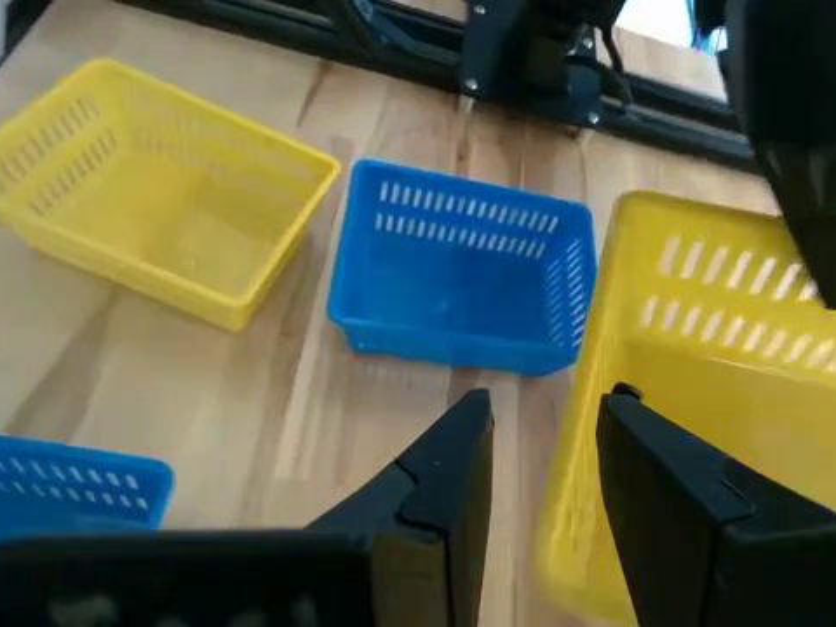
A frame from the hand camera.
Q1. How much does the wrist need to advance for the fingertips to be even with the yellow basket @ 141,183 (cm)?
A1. 26

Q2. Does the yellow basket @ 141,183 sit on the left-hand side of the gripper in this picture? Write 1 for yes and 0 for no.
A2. 1

